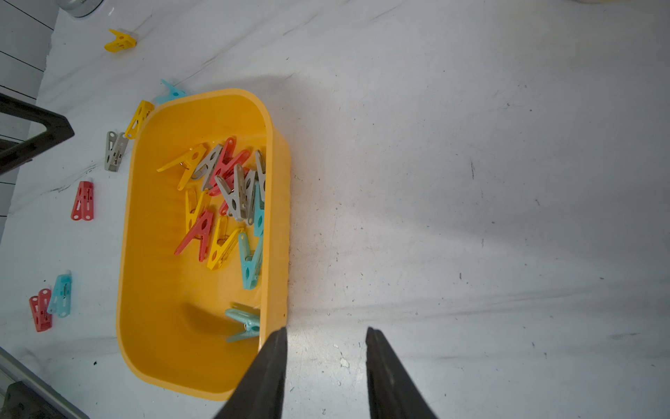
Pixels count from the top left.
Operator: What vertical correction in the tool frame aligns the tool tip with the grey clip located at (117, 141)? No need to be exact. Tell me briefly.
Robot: It's 2 cm up.
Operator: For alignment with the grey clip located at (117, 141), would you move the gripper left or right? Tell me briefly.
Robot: The answer is left.
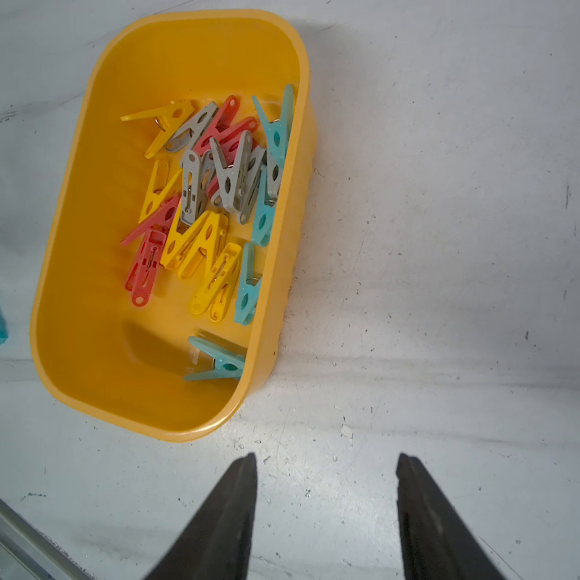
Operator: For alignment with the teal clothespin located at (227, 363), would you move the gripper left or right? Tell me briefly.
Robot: The answer is left.
